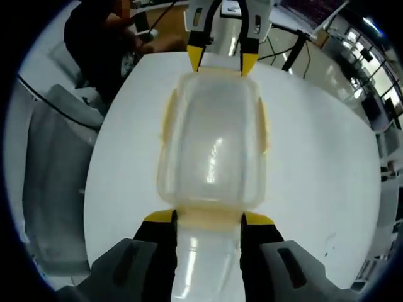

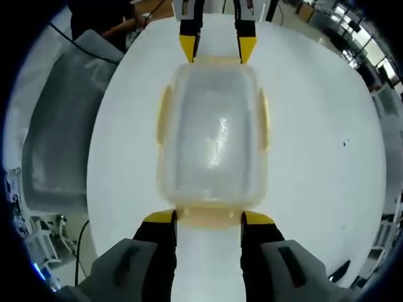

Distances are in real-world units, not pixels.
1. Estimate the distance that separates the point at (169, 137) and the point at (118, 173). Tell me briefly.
Roughly 4.5 inches in a straight line.
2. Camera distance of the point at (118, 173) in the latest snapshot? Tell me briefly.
Around 7.7 inches.
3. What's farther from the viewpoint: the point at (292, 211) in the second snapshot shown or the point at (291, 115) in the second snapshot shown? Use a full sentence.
My answer is the point at (291, 115) in the second snapshot shown.
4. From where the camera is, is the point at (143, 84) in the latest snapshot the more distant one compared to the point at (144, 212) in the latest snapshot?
yes
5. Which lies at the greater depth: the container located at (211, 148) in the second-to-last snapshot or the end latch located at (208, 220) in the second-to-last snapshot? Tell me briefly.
Farther: the container
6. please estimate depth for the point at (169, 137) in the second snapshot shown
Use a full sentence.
The camera is 7.9 inches from the point at (169, 137) in the second snapshot shown.
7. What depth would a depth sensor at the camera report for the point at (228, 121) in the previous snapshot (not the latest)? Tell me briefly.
About 7.8 inches from the camera.
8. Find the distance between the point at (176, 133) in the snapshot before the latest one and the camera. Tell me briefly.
The depth is 7.8 inches.
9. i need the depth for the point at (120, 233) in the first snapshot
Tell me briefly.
Roughly 6.9 inches.
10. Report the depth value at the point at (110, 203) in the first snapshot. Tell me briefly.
I'd say 7.5 inches.
